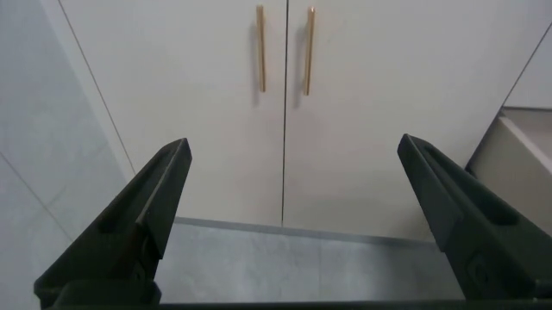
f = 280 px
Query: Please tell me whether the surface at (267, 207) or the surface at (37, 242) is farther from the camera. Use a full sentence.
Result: Comparing how far the surface at (267, 207) and the surface at (37, 242) are from the camera, the farther is the surface at (267, 207).
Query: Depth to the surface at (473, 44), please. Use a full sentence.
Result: Measured from the camera, the surface at (473, 44) is 43.0 centimetres away.
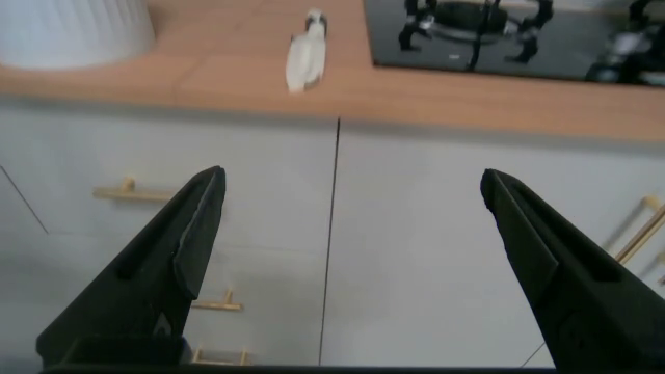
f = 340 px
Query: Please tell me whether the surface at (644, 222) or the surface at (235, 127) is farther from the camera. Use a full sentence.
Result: Comparing how far the surface at (644, 222) and the surface at (235, 127) are from the camera, the farther is the surface at (644, 222).
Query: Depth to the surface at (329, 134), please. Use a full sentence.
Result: Measured from the camera, the surface at (329, 134) is 34.9 centimetres away.
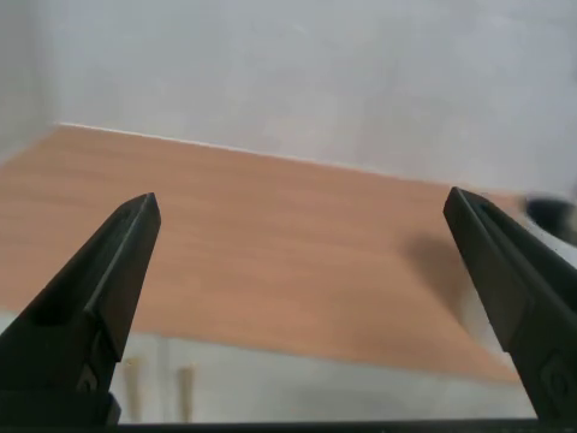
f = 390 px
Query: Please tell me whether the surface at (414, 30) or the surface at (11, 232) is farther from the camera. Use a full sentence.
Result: Comparing how far the surface at (414, 30) and the surface at (11, 232) are from the camera, the farther is the surface at (414, 30).
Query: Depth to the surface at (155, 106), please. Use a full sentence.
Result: Measured from the camera, the surface at (155, 106) is 90.8 centimetres away.
